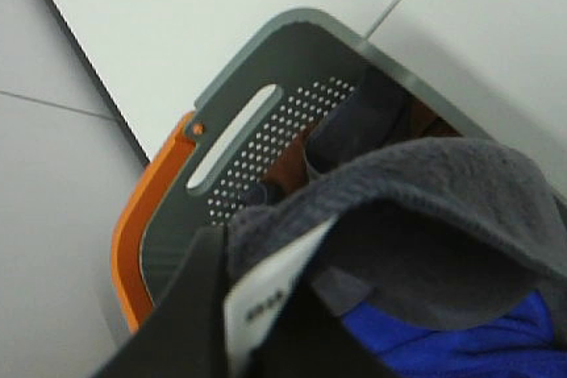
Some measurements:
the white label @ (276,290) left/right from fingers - Right by 0.6 centimeters
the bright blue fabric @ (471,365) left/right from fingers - Right by 15.9 centimeters
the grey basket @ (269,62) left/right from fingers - Right by 3.1 centimeters
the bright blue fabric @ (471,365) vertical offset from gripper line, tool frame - Down by 24.1 centimeters
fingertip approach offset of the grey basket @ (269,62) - 34.4 centimeters
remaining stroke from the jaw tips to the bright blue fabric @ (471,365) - 23.5 centimeters
